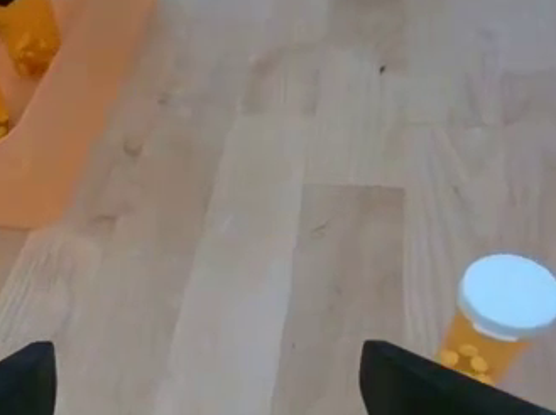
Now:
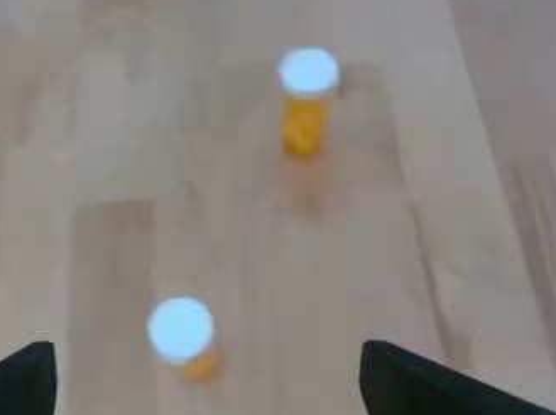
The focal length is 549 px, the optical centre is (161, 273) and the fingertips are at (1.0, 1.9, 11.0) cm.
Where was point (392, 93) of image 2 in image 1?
out of view
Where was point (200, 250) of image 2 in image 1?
[463, 252]
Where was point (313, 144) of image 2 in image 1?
out of view
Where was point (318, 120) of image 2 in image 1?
out of view
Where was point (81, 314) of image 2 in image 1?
[304, 299]
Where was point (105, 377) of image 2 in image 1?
[327, 375]
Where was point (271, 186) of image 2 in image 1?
out of view
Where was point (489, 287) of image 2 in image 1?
out of view
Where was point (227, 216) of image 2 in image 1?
[501, 220]
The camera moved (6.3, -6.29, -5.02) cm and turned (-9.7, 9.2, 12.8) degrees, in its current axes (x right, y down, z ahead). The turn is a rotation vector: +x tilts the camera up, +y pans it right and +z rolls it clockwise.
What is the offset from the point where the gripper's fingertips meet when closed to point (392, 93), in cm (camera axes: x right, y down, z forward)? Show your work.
Match in image 1: out of view, so can't triangulate
Estimated depth ≈ 31.4 cm
Right of the camera ≈ 13.4 cm
Down from the camera ≈ -10.4 cm
Offset = (right, down, depth) − fingertips = (13.4, -10.4, 31.4) − (1.0, 1.9, 11.0) = (12.4, -12.3, 20.4) cm
Would closing now pinch that exact spot? no
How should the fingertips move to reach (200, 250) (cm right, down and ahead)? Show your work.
Match in image 1: (463, 252)
Lens distortion: small
Corrected for the turn = (463, 252) rotated by (9.7, -9.2, -12.8) degrees = (343, 108)
Parallax in x = 343 − 200 = 143 px
Pixels from centre = 343 − 161 = 182 px
Depth = (focal length × move right − pixels from centre × move ahead) ÷ parallax = (549 × 6.3 − 182 × (-5.02)) ÷ 143 = (3458.7 − (-913.64)) ÷ 143 = 4372.34 ÷ 143 = 30.6 cm
Right of the camera = (x − centre x) × depth ÷ focal length = (200 − 161) × 30.6 ÷ 549 = 2.2 cm
Down from the camera = (y − centre y) × depth ÷ focal length = (250 − 273) × 30.6 ÷ 549 = -1.3 cm
Offset = (right, down, depth) − fingertips = (2.2, -1.3, 30.6) − (1.0, 1.9, 11.0) = (1.2, -3.2, 19.6) cm
Would closing now pinch that exact spot? no
